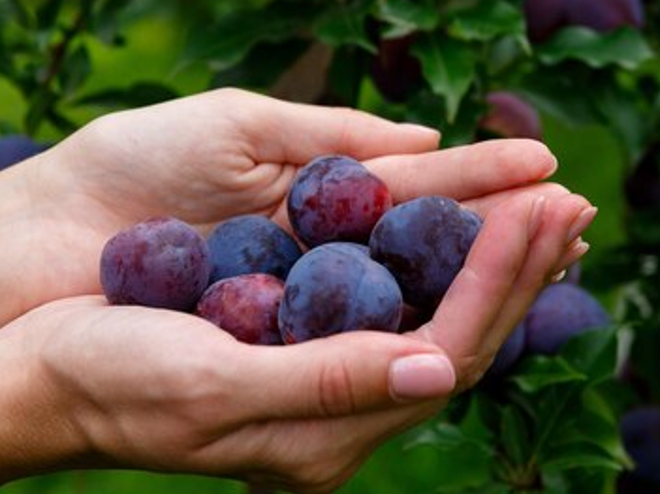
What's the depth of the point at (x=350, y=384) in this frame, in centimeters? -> 53.3 centimeters
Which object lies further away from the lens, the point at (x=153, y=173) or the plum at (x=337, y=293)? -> the point at (x=153, y=173)
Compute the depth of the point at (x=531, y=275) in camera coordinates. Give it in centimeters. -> 56.5 centimeters
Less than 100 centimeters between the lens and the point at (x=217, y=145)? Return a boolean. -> true
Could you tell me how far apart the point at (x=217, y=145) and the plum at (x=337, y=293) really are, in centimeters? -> 11.8 centimeters
